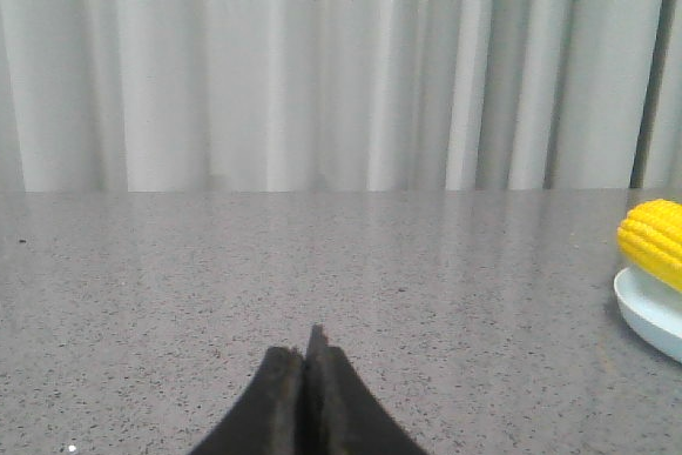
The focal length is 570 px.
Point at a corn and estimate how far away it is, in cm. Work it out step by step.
Pixel: (649, 235)
Edge pixels: (649, 201), (649, 273)
Size in the image = 273 - 201 = 72 px
True size: about 5.1 cm
Distance = focal length * true size / size in the image = 570 * 5.1 / 72 = 40.4 cm
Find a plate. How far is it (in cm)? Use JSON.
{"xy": [649, 302], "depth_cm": 39.6}
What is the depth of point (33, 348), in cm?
34.6
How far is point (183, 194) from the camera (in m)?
0.735
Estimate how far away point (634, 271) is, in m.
0.412
